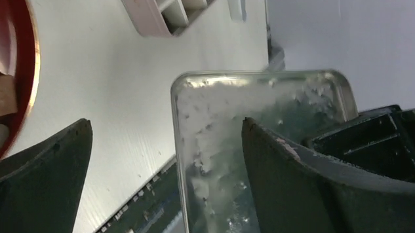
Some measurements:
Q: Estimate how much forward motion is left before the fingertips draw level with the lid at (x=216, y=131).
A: About 4.6 cm, forward only.
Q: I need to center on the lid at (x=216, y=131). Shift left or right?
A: Easy: right.
